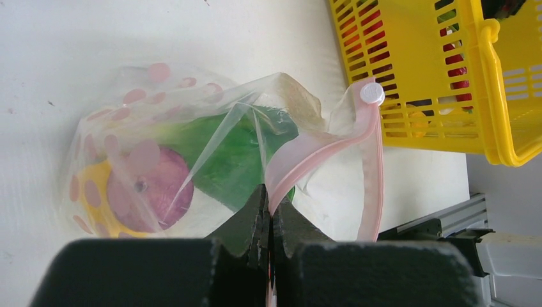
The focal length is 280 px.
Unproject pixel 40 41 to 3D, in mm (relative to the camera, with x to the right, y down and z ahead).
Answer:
(-234, -121, 284)

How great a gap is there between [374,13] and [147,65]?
11.72 inches

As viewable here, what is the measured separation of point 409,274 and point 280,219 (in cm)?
6.5

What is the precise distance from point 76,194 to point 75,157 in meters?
0.040

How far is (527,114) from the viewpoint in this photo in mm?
420

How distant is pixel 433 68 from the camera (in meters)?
0.316

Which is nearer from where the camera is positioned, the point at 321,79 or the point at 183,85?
the point at 183,85

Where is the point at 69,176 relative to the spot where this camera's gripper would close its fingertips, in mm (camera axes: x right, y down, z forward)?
(-210, 0, 145)

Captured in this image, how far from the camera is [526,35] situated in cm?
44.5

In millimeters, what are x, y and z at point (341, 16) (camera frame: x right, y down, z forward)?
(110, -218, 415)

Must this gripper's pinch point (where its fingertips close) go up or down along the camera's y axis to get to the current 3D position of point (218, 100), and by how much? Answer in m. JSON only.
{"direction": "up", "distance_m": 0.092}

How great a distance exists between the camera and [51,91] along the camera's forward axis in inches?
11.36

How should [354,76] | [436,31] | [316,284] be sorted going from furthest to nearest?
[354,76], [436,31], [316,284]

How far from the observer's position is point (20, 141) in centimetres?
28.5

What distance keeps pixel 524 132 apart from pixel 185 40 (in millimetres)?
442

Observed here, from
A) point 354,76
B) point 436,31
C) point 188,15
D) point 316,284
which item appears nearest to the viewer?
point 316,284

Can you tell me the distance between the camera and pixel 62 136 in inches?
11.61

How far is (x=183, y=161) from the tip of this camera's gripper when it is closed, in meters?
0.168

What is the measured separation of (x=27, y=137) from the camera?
0.286 m

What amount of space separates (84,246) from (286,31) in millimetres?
431

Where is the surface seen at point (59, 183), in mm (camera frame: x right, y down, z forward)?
(-224, 25, 297)

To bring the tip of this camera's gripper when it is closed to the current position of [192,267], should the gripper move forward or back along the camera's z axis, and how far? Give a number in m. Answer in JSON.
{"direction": "back", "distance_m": 0.119}

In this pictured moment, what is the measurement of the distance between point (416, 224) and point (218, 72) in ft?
1.673

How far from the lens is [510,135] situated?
0.888 ft

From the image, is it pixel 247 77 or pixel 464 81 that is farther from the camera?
pixel 247 77

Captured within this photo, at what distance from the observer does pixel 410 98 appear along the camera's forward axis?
0.356 meters

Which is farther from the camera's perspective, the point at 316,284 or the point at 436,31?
the point at 436,31
